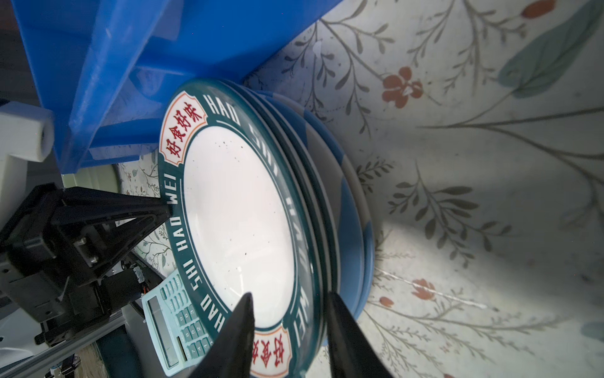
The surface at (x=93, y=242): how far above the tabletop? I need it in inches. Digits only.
3.9
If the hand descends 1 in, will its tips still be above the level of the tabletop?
Yes.
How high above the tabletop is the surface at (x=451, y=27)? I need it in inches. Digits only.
0.0
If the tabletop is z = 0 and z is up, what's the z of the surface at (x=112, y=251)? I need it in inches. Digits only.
3.4
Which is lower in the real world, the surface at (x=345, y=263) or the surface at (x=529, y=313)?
surface at (x=529, y=313)
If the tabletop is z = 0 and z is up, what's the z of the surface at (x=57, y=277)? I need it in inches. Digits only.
4.9
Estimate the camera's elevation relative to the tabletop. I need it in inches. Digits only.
5.1
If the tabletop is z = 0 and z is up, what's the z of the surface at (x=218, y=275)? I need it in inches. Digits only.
1.2
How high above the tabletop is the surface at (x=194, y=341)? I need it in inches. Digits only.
0.9
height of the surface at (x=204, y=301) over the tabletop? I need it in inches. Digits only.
1.6
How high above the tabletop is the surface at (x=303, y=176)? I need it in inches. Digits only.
2.0
